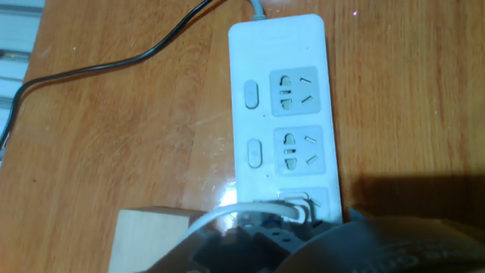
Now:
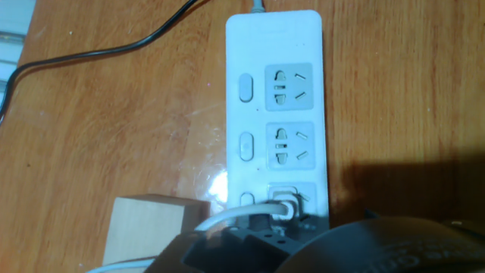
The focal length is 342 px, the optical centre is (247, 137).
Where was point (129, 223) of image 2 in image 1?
[133, 235]
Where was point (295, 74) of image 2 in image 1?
[301, 78]
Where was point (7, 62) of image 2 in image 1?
[12, 79]
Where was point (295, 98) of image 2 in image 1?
[301, 102]
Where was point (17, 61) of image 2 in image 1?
[23, 77]
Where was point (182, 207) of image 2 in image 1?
[187, 218]
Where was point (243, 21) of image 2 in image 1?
[246, 29]
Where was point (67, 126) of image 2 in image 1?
[71, 140]
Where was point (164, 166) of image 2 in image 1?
[169, 177]
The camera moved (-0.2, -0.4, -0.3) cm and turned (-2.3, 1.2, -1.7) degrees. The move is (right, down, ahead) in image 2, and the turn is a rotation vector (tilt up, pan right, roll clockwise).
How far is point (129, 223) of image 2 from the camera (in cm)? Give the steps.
Same point in image 1: (133, 235)
Lens distortion: small
Without the rotation = (133, 235) rotated by (2.3, -1.2, 1.7) degrees = (124, 217)
Disparity in y = 217 - 223 = -6 px, too small to triangulate
Estimated depth ~ 22.6 cm
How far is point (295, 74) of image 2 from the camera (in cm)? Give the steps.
Same point in image 1: (301, 78)
Lens distortion: small
Without the rotation = (301, 78) rotated by (2.3, -1.2, 1.7) degrees = (296, 66)
Disparity in y = 66 - 74 = -8 px, too small to triangulate
Estimated depth ~ 24.4 cm
